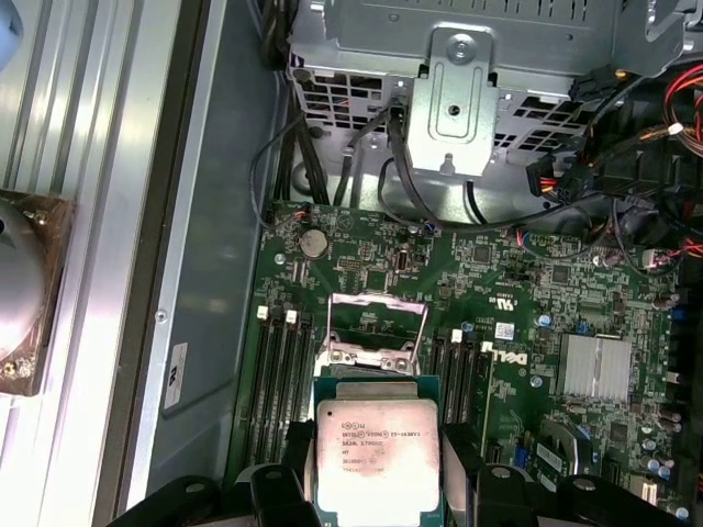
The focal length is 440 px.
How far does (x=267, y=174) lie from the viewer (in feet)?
1.043

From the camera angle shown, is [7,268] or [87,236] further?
[87,236]

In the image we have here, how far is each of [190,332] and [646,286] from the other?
1.012ft

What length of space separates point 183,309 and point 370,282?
14.8 cm

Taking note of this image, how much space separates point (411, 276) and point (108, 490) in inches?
8.70

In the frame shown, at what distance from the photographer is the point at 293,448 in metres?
0.129

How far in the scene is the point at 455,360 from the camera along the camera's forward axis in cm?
31.0

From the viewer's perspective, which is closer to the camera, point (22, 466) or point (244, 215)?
point (244, 215)

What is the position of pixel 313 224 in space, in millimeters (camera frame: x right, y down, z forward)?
(-28, -33, 323)

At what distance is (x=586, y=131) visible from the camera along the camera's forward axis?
0.249 meters

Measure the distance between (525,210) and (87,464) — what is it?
1.261 feet

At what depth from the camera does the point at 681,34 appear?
19.7 centimetres

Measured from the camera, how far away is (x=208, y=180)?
207 mm

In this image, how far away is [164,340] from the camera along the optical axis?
0.558 ft

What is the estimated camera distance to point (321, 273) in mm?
320

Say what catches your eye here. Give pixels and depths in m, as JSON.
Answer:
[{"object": "motherboard", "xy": [526, 328], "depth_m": 0.313}]

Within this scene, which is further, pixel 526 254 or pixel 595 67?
pixel 526 254

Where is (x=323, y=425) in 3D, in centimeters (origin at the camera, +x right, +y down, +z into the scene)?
(-1.0, 5.3, 14.7)
